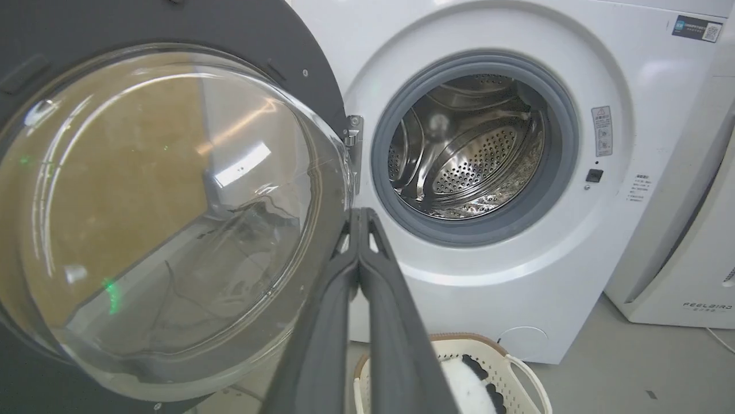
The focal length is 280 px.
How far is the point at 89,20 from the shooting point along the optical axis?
0.166 meters

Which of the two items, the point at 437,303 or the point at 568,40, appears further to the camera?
the point at 437,303

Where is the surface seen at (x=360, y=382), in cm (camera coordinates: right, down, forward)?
(-0.5, 30.0, 45.6)

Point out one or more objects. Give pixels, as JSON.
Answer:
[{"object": "white FEELAIR appliance", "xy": [689, 242]}]

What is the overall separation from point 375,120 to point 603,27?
338mm

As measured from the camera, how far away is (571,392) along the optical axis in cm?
59.7

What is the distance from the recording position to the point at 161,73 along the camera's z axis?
19.4 centimetres

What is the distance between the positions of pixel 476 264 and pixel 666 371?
618 millimetres

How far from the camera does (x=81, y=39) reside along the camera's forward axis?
165 millimetres

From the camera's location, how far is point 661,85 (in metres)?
0.370

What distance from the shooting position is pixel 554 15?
363mm

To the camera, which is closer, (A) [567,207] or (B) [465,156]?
(A) [567,207]

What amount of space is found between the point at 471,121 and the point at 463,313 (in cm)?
51.4

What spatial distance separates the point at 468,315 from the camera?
1.921ft

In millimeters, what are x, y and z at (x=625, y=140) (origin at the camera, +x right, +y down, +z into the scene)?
(406, -94, 416)

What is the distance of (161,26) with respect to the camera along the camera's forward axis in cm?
19.8

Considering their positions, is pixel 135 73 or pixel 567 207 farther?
pixel 567 207

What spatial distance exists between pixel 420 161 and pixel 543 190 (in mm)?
416
